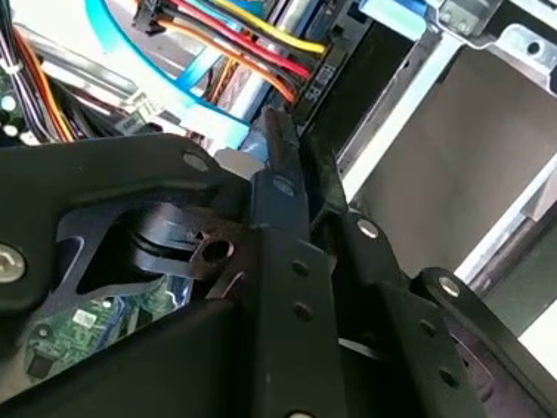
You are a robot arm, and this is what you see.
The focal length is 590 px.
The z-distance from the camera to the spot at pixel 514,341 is 112 millimetres.
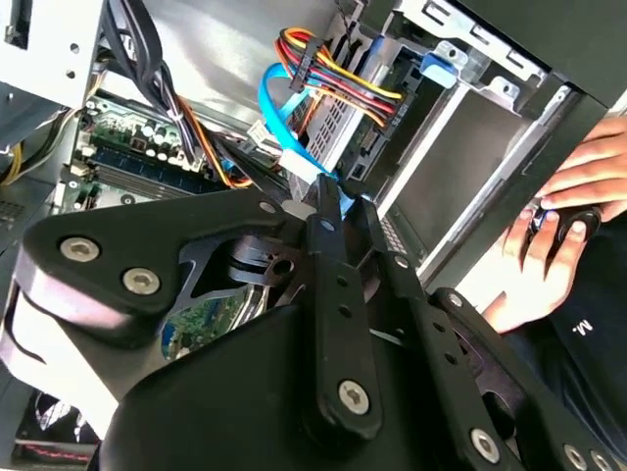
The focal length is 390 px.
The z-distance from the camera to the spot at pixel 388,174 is 212 millimetres.
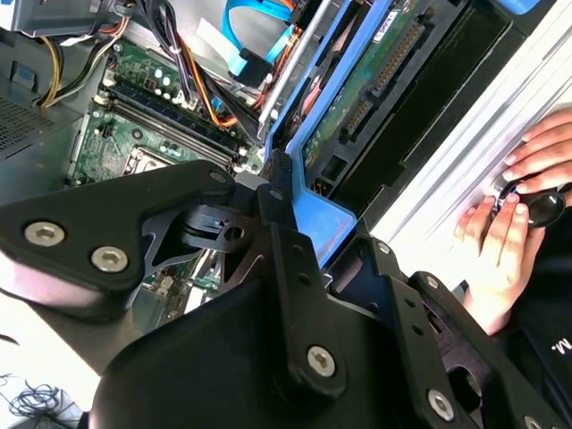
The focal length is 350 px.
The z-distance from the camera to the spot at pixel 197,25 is 342 millimetres.
